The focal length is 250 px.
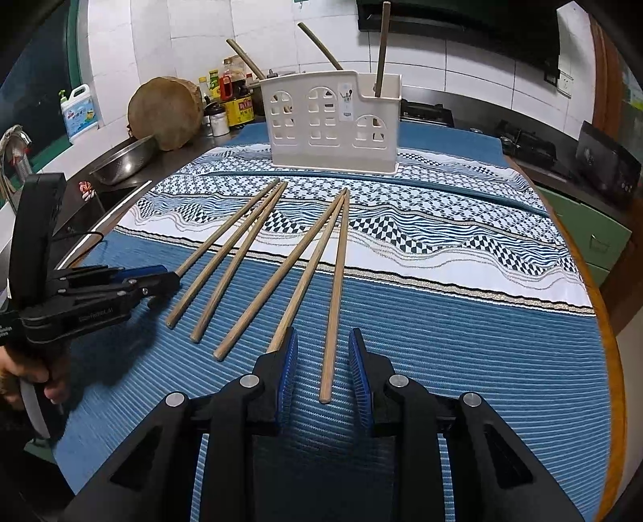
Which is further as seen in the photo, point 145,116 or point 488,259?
point 145,116

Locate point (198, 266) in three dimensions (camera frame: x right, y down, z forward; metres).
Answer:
(-0.119, -0.007, 0.223)

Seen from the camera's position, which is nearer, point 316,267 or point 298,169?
point 316,267

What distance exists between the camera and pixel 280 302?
184mm

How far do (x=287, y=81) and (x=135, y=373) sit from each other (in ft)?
1.190

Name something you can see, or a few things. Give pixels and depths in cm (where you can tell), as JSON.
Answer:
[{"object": "gas stove", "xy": [527, 145]}, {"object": "round chopping block", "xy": [167, 113], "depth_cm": 59.5}]

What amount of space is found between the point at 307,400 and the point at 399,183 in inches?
10.95

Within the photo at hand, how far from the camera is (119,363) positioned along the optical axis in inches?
5.85

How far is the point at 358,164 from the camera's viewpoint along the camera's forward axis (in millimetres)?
310

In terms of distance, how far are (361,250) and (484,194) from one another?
20.5cm

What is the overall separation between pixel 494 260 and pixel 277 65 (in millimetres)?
1234

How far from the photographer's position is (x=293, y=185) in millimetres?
315

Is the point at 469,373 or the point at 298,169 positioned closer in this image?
the point at 469,373

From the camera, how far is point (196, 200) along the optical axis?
1.050ft

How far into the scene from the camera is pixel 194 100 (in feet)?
1.852

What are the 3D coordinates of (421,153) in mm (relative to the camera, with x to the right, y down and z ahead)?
(181, -213, 378)

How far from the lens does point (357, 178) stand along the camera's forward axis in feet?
1.027

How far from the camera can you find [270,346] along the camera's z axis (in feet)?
0.502
